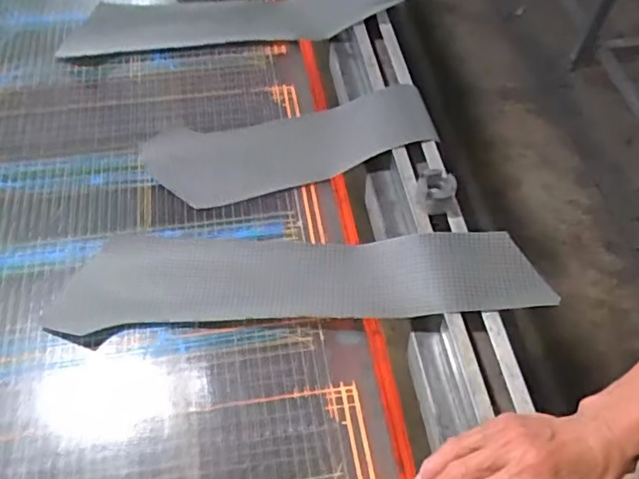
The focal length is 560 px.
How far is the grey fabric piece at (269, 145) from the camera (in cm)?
64.3
